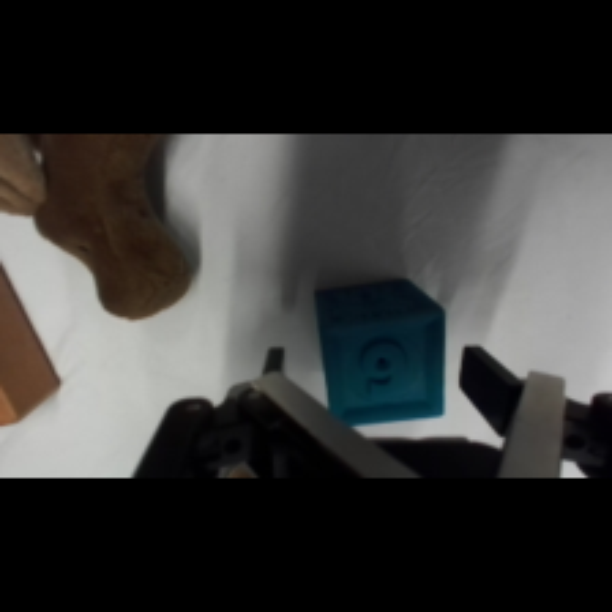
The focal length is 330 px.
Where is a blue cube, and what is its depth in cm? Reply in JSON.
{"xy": [383, 345], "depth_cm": 15.1}
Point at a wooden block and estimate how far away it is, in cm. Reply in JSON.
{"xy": [28, 378], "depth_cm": 19.0}
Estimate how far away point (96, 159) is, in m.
0.128
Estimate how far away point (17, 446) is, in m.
0.227
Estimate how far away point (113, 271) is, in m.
0.137
